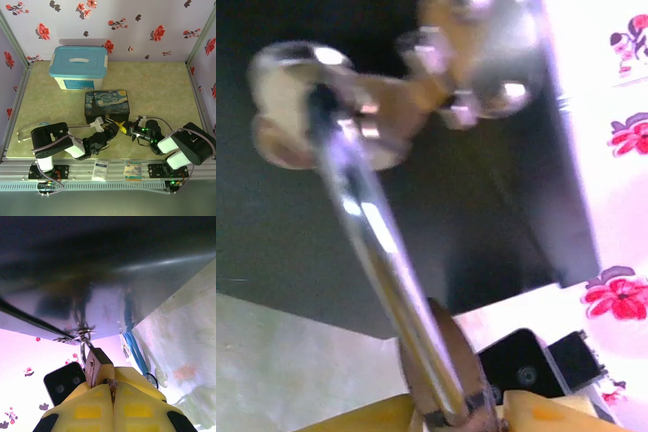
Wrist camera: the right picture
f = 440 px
Is the hasp near (324, 98) less than 3 cm from where the fingers end? Answer yes or no.
no
